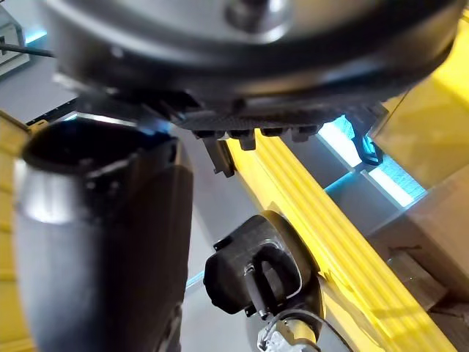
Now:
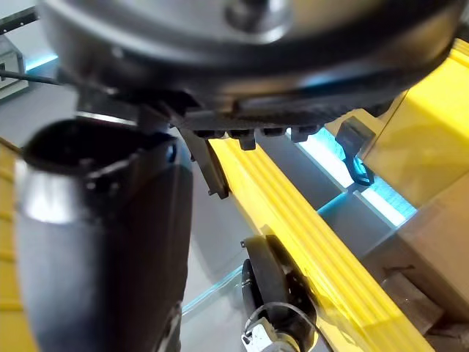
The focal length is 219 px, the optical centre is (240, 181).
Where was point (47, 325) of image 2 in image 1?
moved
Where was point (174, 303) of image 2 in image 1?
on the gripper
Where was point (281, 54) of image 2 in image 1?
on the gripper
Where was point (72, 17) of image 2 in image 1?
on the gripper
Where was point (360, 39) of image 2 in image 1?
on the gripper
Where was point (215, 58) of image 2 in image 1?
on the gripper
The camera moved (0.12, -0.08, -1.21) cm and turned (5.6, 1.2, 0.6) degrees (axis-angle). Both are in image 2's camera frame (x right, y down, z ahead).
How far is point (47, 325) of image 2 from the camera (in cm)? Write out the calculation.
In image 1: it moved, so can't triangulate
Depth by eye ≈ 4.5 cm
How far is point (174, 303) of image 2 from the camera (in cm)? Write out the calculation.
In image 1: it moves with the camera, so can't triangulate
Depth by eye ≈ 7.4 cm
